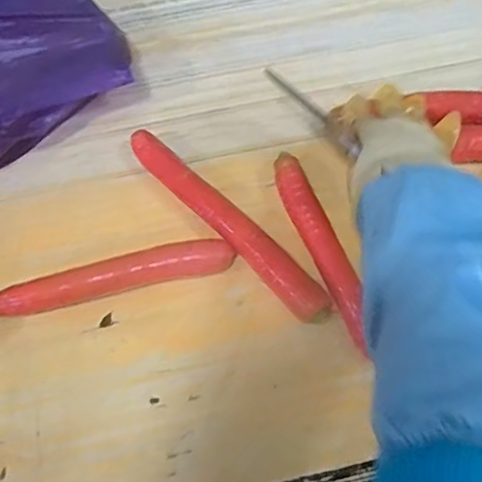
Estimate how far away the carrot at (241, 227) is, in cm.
56.9
